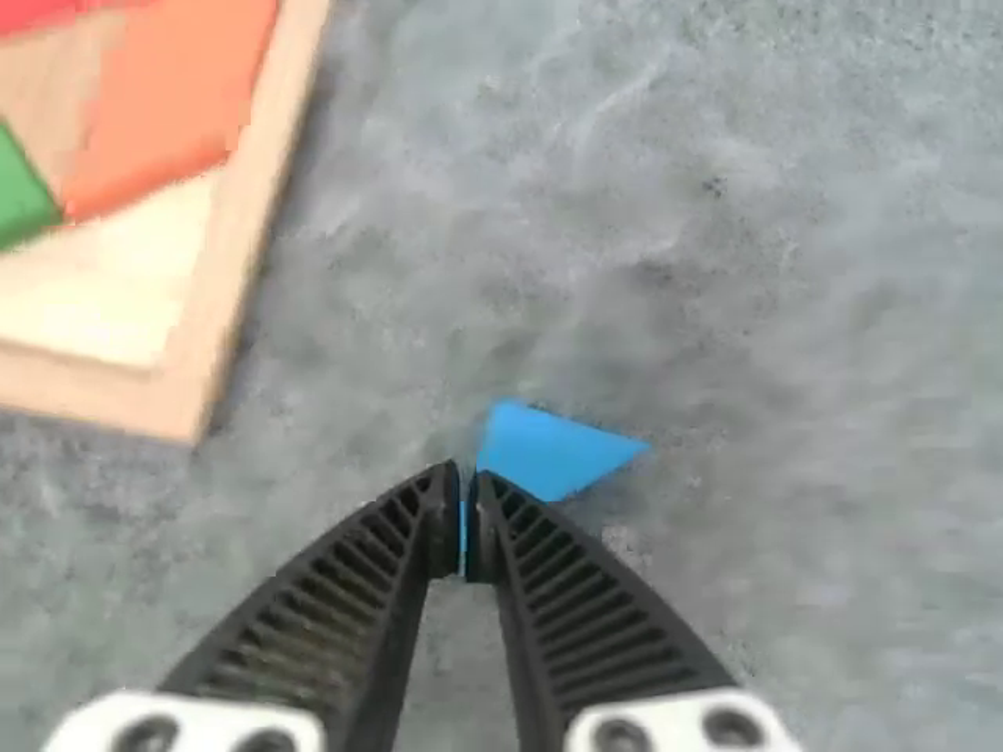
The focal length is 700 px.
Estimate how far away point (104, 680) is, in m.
0.128
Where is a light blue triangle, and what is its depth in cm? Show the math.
Position in the image: (547, 445)
Edges: (483, 437), (605, 474)
Apparent size = sqrt((605 - 483)^2 + (474 - 437)^2) = 127 px
Actual size: about 2.7 cm
Distance from the camera = focal length * actual size / apparent size = 700 * 2.7 / 127 = 14.9 cm
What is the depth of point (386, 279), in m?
0.157
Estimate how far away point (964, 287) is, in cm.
19.9
